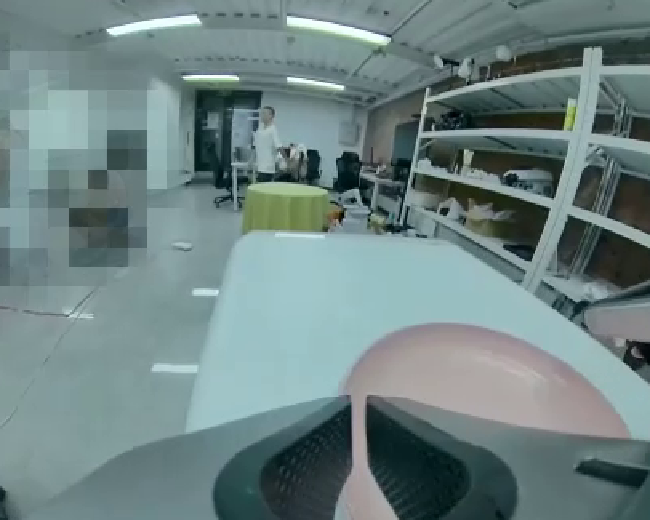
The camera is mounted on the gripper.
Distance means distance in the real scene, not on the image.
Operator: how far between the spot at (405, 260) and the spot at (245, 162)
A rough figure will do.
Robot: ~4.0 metres
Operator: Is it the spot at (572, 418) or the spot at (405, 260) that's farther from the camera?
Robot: the spot at (405, 260)
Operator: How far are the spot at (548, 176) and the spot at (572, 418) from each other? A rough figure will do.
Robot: ~2.2 metres
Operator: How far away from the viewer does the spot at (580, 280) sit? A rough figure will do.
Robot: ~1.1 metres
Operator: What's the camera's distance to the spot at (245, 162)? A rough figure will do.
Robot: ~3.9 metres
